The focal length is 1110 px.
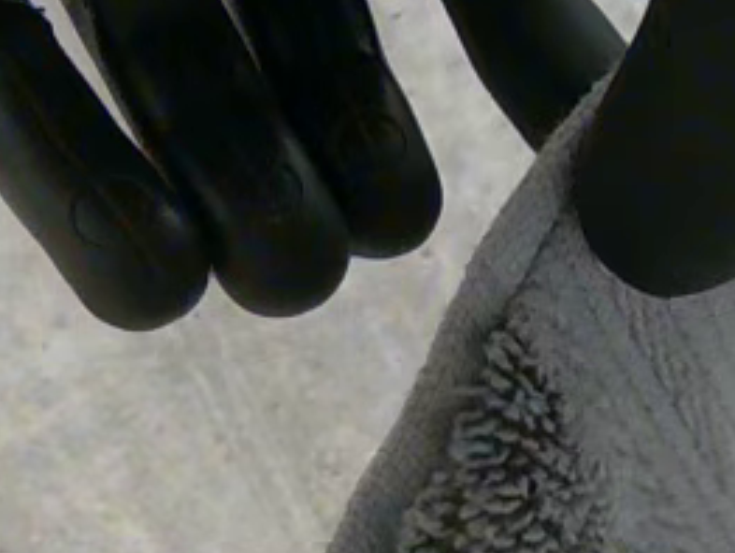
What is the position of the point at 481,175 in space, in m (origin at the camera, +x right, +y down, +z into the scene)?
(0.074, -0.065, 0.716)

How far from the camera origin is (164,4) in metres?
0.139

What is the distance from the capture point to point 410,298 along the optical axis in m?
0.705

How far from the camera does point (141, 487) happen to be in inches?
25.05

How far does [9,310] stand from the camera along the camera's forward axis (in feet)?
1.989

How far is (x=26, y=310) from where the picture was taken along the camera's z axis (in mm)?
610

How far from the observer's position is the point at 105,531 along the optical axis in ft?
2.056

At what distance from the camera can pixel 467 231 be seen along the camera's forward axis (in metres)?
0.715

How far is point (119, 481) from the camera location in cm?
63.1

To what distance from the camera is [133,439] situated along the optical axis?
2.080ft
